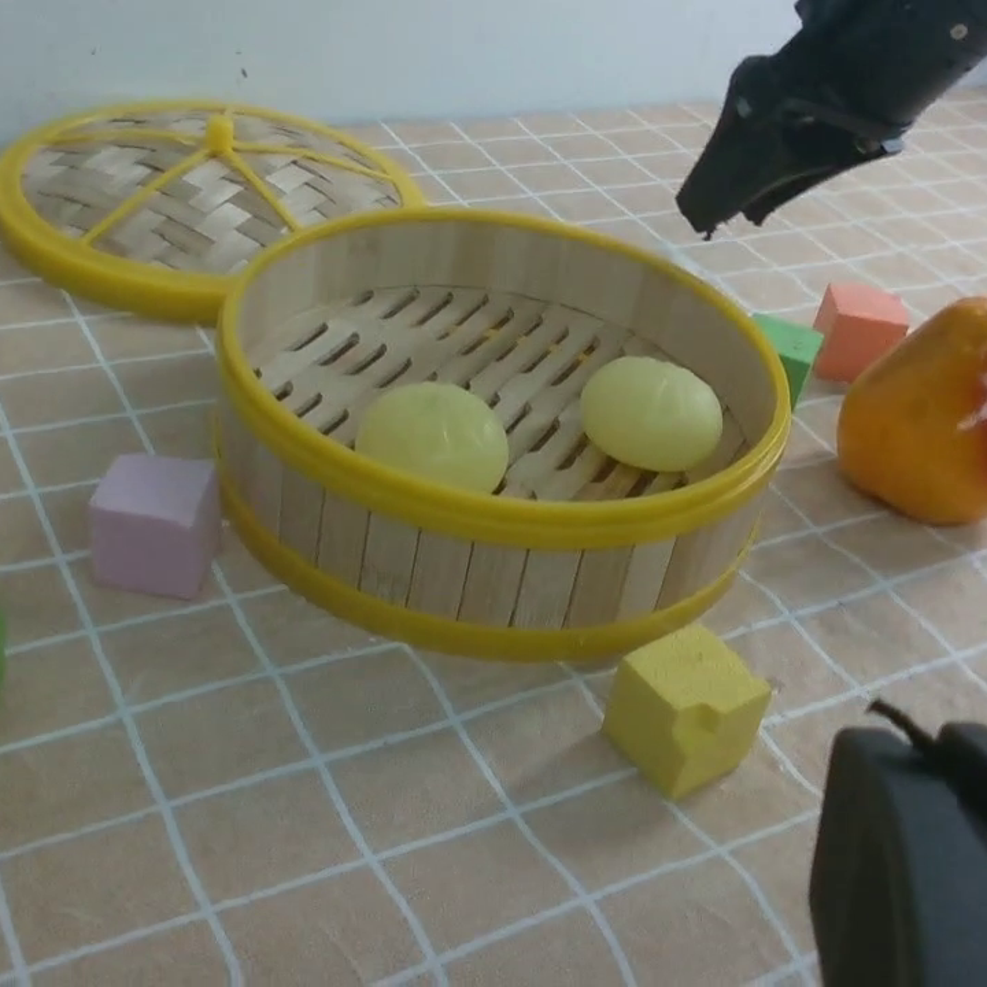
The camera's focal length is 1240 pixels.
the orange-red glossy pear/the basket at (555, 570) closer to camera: basket
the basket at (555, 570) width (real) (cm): 19.5
